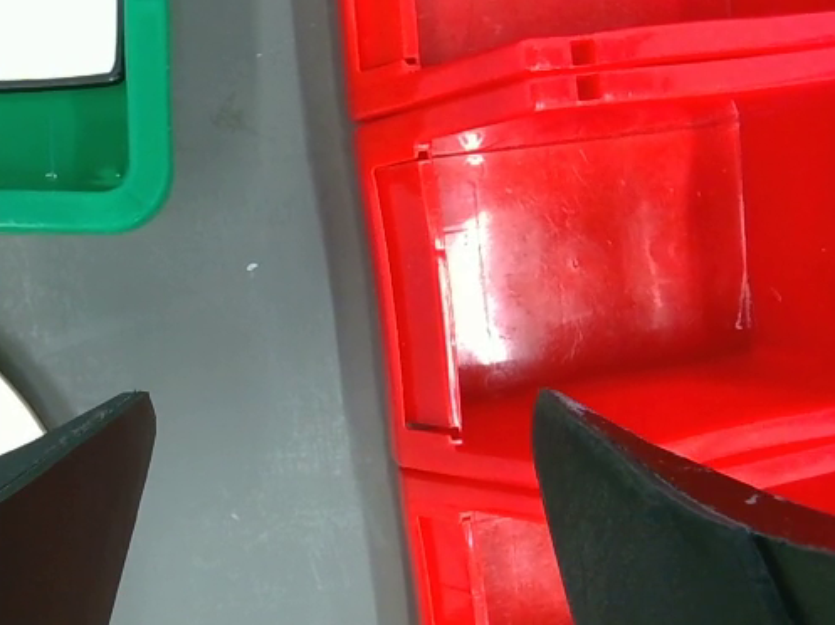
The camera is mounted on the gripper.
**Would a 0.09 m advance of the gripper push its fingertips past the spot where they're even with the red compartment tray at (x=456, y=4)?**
No

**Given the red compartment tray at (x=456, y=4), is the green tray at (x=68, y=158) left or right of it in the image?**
left

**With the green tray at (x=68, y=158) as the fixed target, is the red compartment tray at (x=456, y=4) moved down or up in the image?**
down

